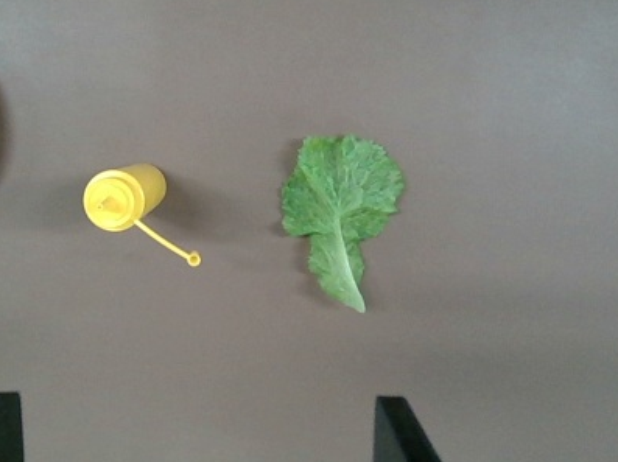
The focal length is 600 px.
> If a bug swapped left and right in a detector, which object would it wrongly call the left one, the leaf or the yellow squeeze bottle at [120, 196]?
the leaf
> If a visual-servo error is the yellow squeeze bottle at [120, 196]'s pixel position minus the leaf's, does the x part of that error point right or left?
left
